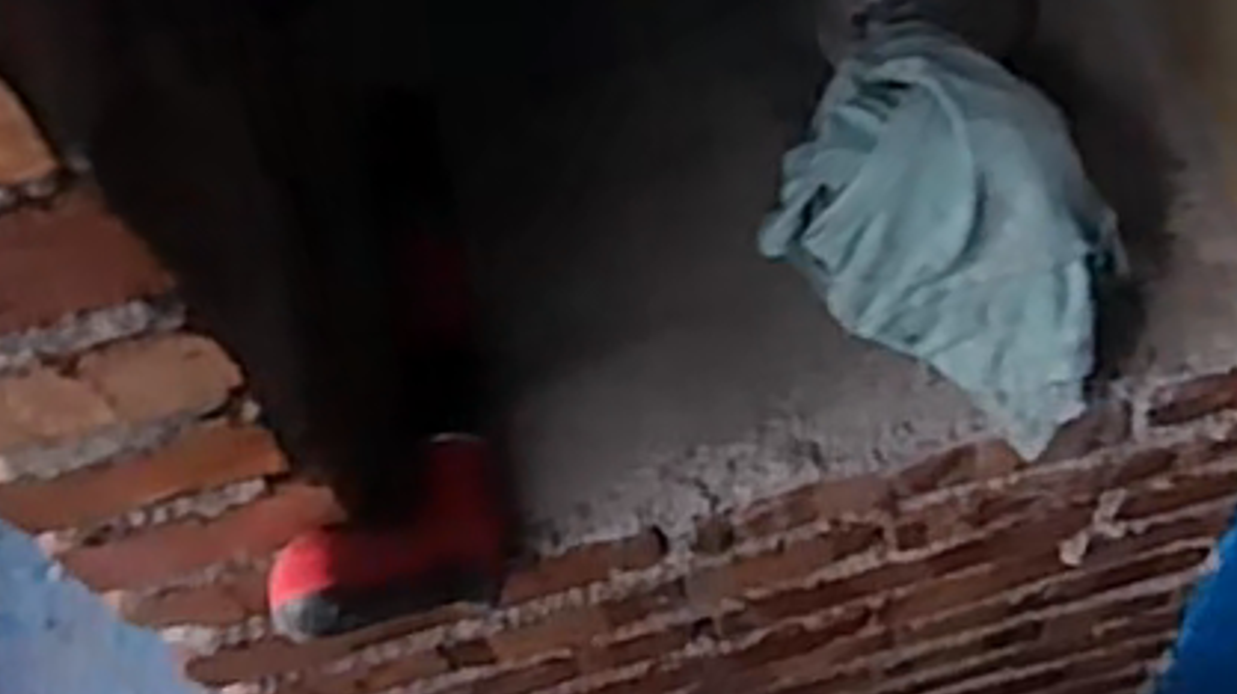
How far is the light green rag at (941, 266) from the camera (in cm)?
71.0
